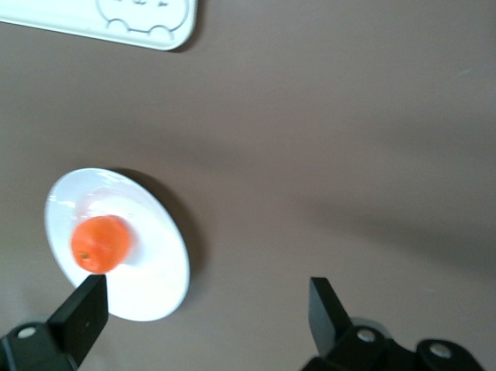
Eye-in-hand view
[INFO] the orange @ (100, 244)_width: 7.5 cm
